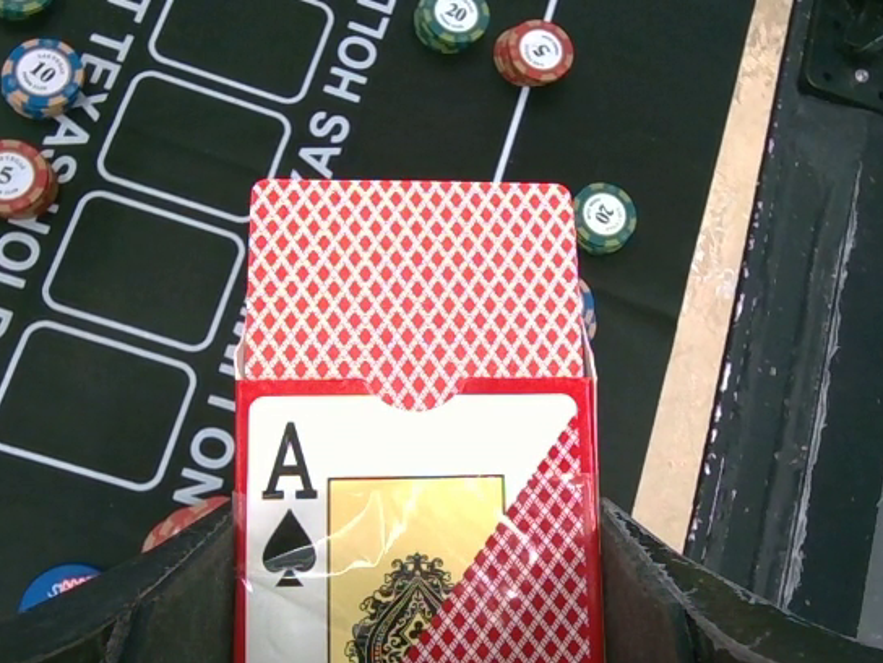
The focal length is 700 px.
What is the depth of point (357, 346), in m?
0.126
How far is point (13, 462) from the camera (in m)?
0.359
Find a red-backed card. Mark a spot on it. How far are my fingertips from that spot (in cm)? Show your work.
Where the fingertips would meet: pixel (424, 510), depth ≈ 14.8 cm
Red-backed card: pixel (419, 548), depth ≈ 11.8 cm
Ahead = object depth - fingertip depth = 11.8 - 14.8 = -3.0 cm
Right of the fingertips ≈ 0.1 cm
Down from the fingertips ≈ 0.2 cm
Distance = √(ahead² + right² + down²) = √((-3.0)² + 0.1² + 0.2²) = 3.0 cm
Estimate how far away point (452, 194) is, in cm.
13.5
